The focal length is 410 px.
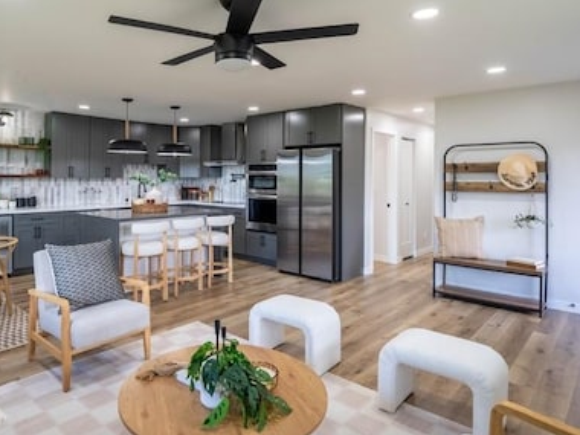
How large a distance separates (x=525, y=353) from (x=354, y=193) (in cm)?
286

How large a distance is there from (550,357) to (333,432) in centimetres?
219

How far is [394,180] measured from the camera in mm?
7123

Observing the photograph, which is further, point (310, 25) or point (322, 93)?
point (322, 93)

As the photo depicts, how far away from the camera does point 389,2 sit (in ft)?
7.83

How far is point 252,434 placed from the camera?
68.3 inches

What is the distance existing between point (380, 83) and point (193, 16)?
2.61 meters

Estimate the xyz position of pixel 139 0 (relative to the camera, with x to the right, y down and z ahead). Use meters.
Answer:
(-0.89, -1.28, 2.20)

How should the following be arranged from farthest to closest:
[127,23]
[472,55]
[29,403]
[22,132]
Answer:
[22,132] → [472,55] → [29,403] → [127,23]

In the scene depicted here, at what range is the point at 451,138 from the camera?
5.46 m

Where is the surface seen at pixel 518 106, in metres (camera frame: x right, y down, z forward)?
(2.60, -1.32, 5.00)

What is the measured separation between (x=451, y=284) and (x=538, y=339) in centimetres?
152

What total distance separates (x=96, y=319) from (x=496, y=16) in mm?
3322

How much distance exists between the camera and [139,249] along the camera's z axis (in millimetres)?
4528

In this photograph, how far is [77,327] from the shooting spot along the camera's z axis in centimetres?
266

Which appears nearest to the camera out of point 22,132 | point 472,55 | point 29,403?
point 29,403

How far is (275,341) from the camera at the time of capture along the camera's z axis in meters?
3.52

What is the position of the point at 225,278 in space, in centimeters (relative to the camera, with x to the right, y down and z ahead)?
(-95, 84, 579)

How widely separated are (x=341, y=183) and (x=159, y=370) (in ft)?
13.2

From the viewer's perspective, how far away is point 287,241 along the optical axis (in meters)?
6.21

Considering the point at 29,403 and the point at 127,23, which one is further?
the point at 29,403

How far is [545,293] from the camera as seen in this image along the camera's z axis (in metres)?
5.00

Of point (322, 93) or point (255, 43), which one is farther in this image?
point (322, 93)
